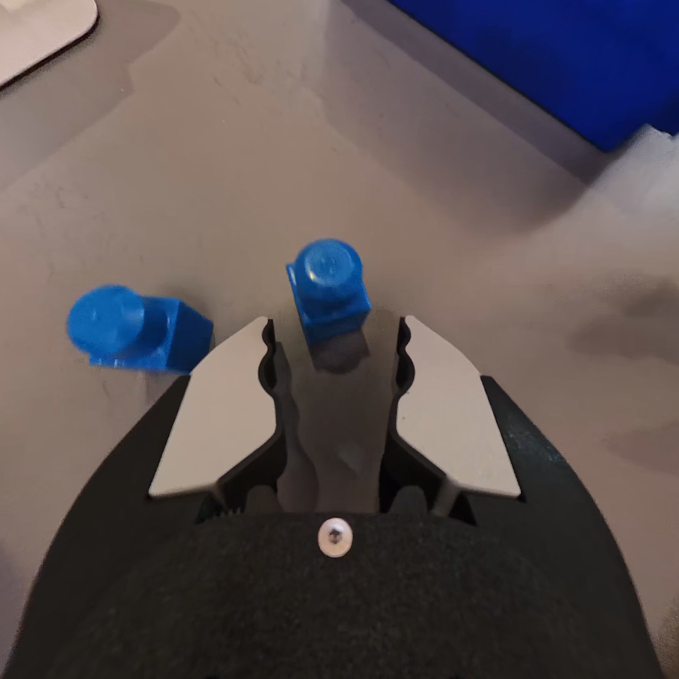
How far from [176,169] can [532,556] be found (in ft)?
0.79

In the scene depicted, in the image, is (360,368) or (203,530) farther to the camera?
(360,368)

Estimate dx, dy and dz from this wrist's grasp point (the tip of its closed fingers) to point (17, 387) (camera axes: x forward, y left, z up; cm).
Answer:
(0.4, 16.5, -3.4)

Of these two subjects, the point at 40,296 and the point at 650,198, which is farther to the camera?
the point at 650,198

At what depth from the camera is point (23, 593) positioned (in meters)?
0.13

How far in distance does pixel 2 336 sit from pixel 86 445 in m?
0.08

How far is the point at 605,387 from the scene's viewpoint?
15.9cm

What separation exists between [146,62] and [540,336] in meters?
0.32

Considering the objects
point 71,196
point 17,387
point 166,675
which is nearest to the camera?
point 166,675

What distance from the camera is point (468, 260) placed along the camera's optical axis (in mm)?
174

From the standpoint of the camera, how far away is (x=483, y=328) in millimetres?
165

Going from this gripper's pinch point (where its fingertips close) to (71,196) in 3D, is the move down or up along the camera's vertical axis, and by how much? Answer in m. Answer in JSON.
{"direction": "up", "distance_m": 0.078}

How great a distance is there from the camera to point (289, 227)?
0.17m

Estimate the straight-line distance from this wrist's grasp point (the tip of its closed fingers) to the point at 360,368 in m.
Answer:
0.03

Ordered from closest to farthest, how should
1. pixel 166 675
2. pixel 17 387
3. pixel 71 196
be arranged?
pixel 166 675 < pixel 17 387 < pixel 71 196

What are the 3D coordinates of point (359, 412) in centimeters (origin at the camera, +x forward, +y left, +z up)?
(15.2, -1.1, -3.9)

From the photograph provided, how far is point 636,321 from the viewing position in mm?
169

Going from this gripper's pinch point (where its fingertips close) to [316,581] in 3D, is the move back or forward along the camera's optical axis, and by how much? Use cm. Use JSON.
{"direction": "back", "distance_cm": 9.9}

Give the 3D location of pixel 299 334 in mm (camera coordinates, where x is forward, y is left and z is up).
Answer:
(160, 22, 3)

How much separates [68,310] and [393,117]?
0.23 m

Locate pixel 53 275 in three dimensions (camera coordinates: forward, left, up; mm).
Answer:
(162, 162, 36)

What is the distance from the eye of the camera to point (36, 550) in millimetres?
131

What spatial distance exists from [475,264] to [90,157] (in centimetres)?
25.1

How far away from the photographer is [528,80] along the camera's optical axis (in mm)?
196

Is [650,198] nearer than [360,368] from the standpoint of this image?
No

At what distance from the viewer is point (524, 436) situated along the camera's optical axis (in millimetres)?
71

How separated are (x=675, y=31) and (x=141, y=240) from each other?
29.7 centimetres
